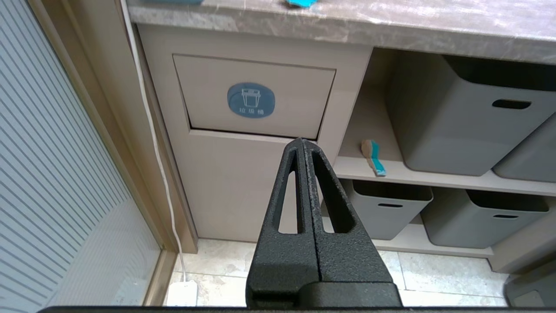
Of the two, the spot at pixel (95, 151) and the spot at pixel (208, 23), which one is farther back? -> spot at pixel (95, 151)
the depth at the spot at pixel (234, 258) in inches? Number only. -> 41.6
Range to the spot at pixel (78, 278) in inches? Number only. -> 20.9
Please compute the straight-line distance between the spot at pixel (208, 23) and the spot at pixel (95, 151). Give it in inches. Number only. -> 12.6
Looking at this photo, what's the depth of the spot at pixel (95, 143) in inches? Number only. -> 20.7
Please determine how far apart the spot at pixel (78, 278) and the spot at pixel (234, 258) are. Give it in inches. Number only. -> 23.1
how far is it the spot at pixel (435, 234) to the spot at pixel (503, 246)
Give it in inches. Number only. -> 9.7
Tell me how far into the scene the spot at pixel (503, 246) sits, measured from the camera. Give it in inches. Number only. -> 41.2
